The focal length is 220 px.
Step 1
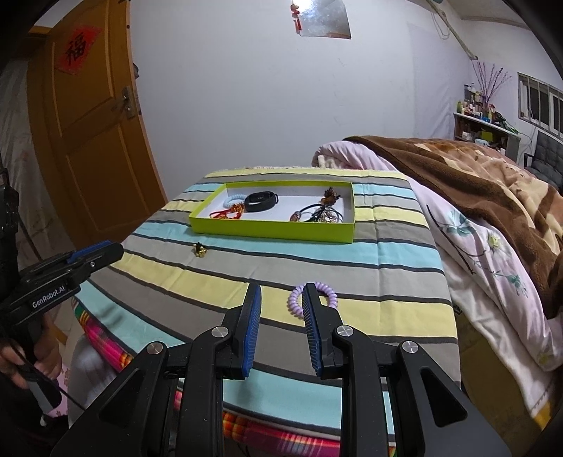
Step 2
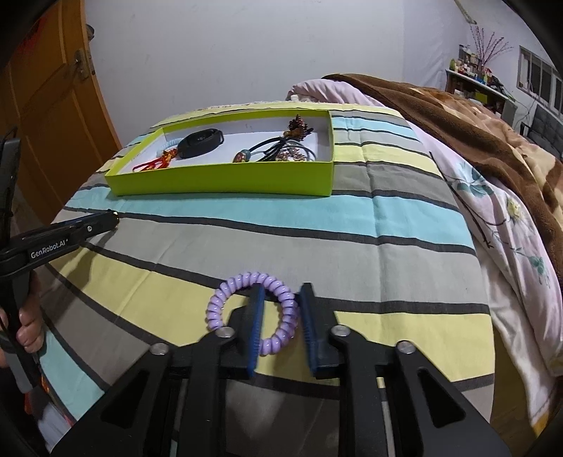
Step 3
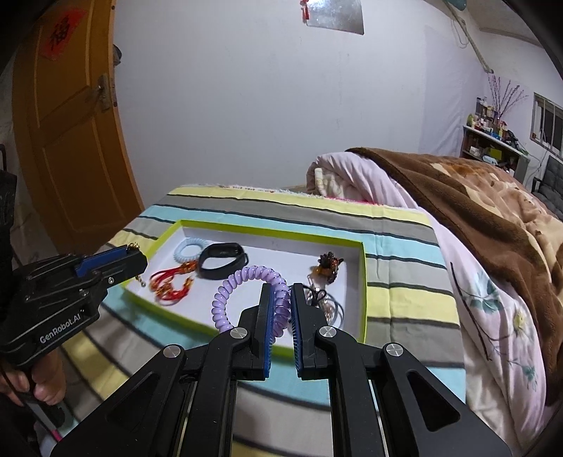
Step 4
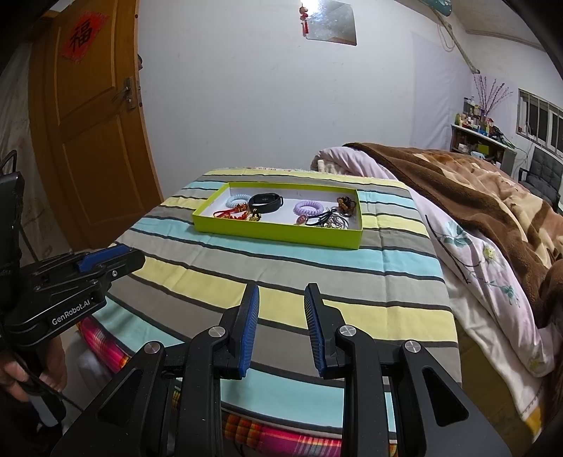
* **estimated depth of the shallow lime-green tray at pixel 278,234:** 33 cm.
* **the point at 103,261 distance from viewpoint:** 13 cm.
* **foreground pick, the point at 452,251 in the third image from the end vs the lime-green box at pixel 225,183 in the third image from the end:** The point at 452,251 in the third image from the end.
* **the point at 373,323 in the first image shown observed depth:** 20 cm.
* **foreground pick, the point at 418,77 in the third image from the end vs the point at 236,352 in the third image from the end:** The point at 236,352 in the third image from the end.
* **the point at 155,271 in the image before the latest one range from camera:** 27 cm.
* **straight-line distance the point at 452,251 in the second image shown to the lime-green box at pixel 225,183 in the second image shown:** 20 cm.
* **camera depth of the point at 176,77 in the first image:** 99 cm.
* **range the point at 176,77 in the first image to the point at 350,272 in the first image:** 149 cm.
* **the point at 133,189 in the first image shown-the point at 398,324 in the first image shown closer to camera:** The point at 398,324 in the first image shown.
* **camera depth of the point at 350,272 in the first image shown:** 26 cm.
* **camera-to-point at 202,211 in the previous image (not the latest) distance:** 40 cm.
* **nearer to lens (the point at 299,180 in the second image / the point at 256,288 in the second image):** The point at 256,288 in the second image.
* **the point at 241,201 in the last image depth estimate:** 46 cm.
